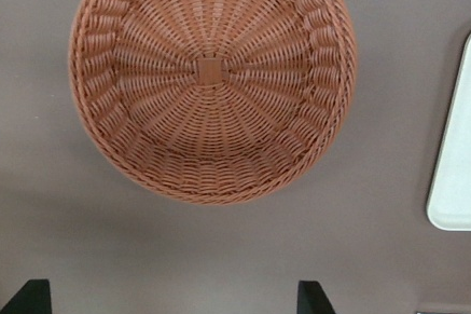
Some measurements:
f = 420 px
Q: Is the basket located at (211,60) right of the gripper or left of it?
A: right
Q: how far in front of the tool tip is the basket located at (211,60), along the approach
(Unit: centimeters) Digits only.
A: 31.9
